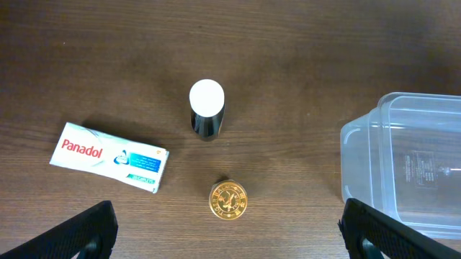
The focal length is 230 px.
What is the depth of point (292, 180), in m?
0.303
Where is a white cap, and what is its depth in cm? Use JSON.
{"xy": [207, 92], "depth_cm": 20.1}
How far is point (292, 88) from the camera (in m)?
0.327
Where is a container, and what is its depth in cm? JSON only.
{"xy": [400, 141], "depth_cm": 32.3}
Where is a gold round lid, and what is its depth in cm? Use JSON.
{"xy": [227, 201], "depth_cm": 24.2}
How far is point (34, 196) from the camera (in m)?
0.278
